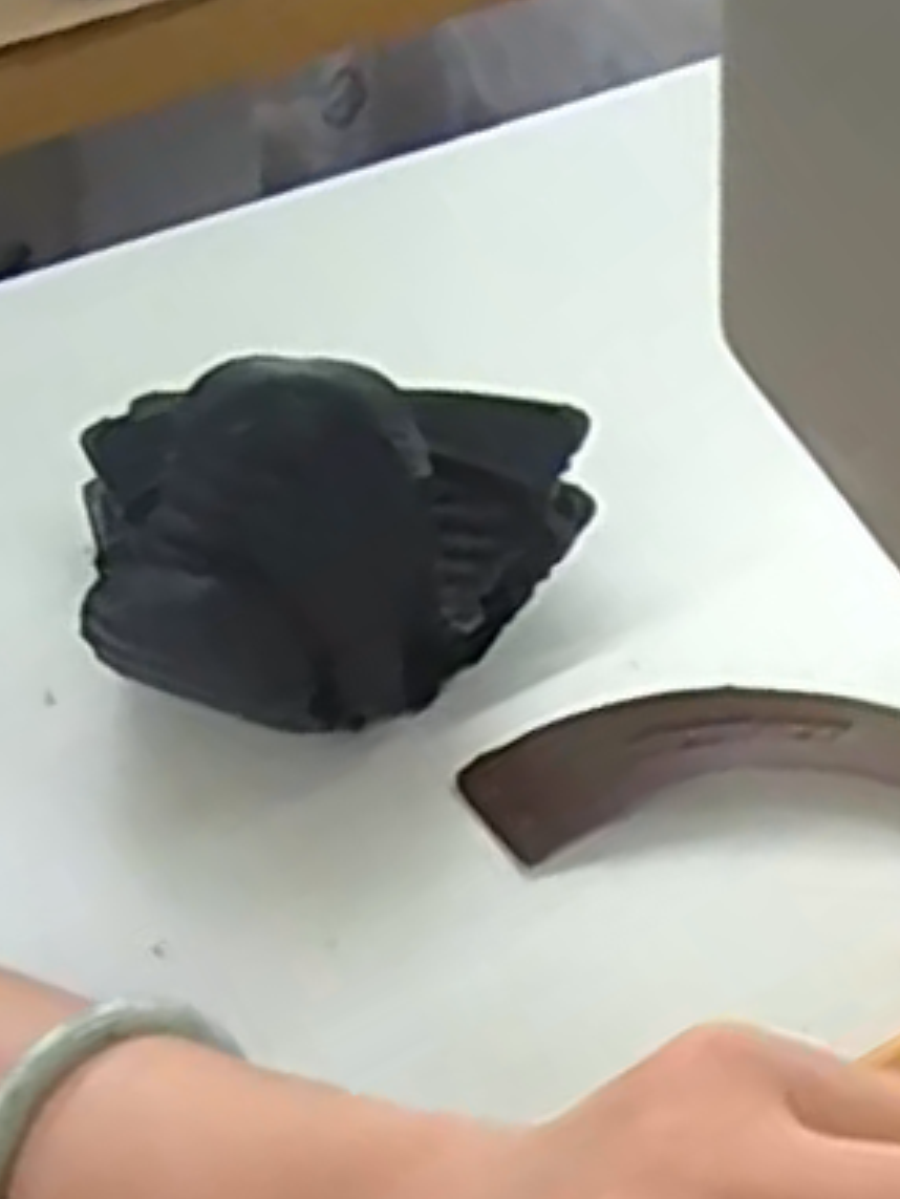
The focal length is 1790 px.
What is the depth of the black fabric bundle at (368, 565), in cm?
48.3
